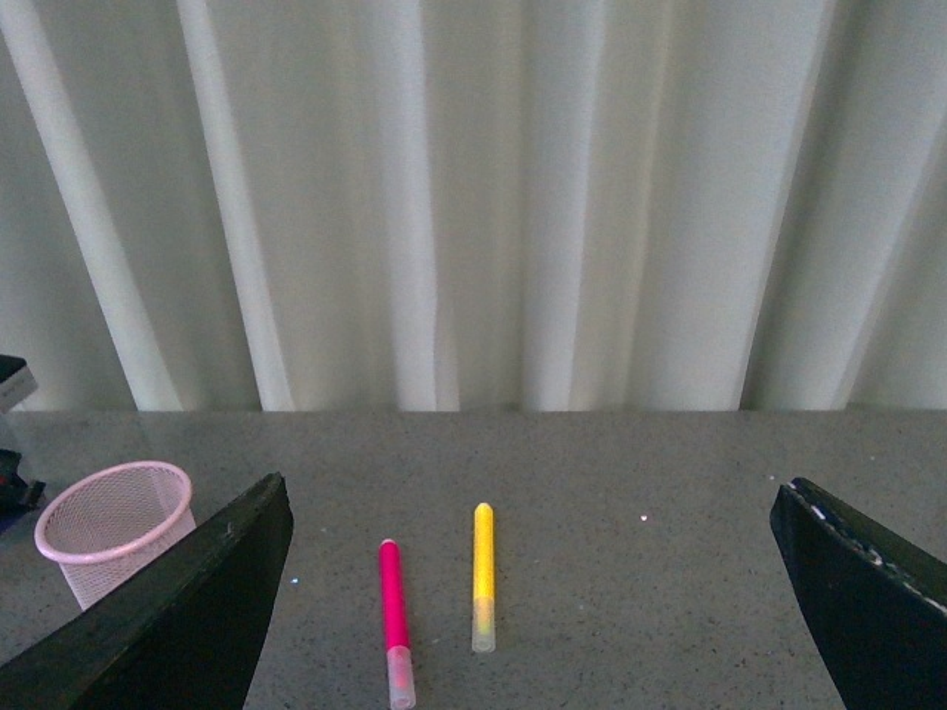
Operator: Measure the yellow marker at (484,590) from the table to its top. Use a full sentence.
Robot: The yellow marker at (484,590) stands 1.5 cm high.
